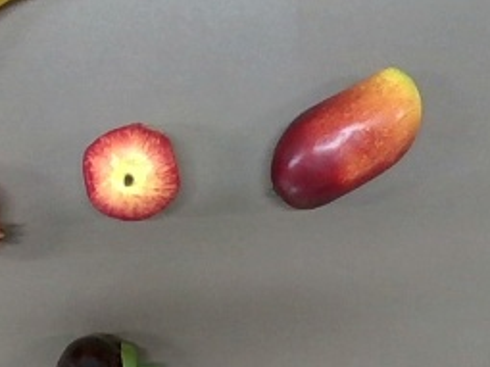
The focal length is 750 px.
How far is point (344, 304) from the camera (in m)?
0.580
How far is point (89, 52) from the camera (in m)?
0.548
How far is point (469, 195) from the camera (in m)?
0.561
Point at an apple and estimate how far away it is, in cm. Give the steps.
Position in the image: (133, 181)
Endpoints: (84, 184), (176, 162)
Apparent size = sqrt((176 - 84)**2 + (184 - 162)**2) = 95 px
Physical size ~ 6.4 cm
Depth = focal length * physical size / apparent size = 750 * 6.4 / 95 = 50.5 cm
